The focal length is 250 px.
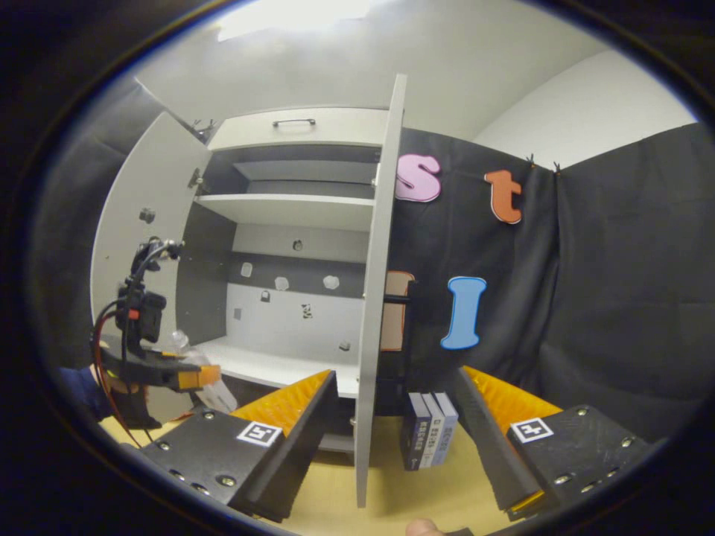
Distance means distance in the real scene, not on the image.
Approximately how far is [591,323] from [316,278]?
987mm

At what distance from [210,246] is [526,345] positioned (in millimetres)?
1204

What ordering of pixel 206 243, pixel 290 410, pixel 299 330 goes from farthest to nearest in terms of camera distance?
pixel 299 330 → pixel 206 243 → pixel 290 410

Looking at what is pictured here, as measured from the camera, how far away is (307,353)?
0.75m

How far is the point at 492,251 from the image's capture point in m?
0.77

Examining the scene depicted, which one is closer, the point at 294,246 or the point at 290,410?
the point at 290,410

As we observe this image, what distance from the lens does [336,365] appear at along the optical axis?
711 millimetres

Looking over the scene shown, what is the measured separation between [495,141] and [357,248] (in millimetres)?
1574

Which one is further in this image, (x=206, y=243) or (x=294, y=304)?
(x=294, y=304)

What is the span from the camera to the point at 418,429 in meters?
0.46

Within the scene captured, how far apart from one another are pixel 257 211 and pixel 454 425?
0.85 metres

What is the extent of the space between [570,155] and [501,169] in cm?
45.9

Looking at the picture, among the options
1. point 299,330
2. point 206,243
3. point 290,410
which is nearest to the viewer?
point 290,410

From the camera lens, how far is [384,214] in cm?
21.3

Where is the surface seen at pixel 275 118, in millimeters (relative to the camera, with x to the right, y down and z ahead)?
(-237, -442, 486)

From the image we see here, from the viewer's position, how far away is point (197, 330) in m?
0.57

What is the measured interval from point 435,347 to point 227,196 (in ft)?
2.80

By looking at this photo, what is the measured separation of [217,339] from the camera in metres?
0.68

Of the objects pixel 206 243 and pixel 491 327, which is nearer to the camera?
pixel 206 243

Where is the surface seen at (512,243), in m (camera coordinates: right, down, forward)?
(0.583, -0.110, 0.762)

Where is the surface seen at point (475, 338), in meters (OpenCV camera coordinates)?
(0.435, 0.302, 0.774)

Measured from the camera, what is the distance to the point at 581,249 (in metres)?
0.59

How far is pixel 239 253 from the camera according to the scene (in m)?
0.77
